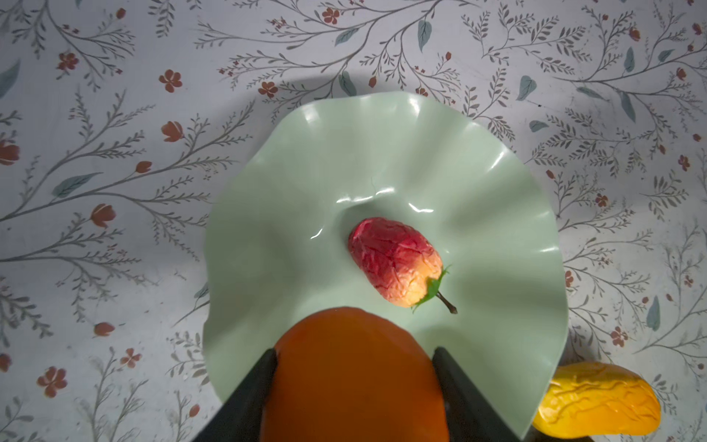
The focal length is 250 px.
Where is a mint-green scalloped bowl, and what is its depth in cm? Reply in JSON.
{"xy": [389, 155], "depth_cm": 18.5}
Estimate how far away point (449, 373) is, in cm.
8.0
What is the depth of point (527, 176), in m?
0.172
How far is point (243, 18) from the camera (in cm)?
21.3
